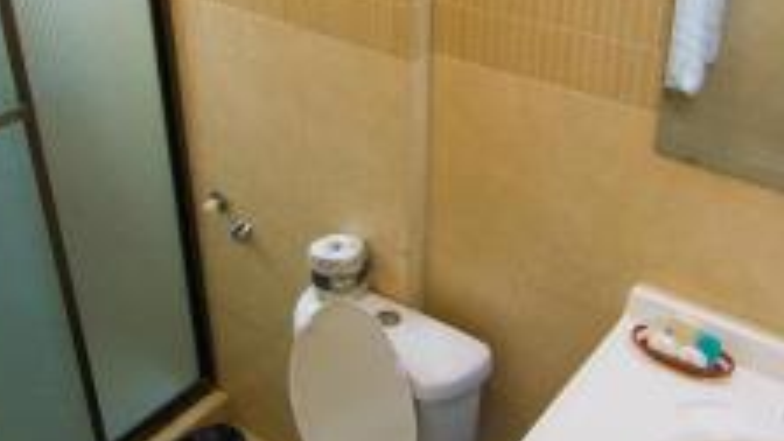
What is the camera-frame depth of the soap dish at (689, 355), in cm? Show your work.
Opposite edges: (632, 343), (734, 363)
Physical span parallel to the image plane ≈ 16.7 cm
Span in the image = sqrt((734 - 632)^2 + (363 - 343)^2) = 104 px
Focal length ≈ 900 px
Depth = focal length * physical span / span in the image = 900 * 16.7 / 104 = 144.5 cm
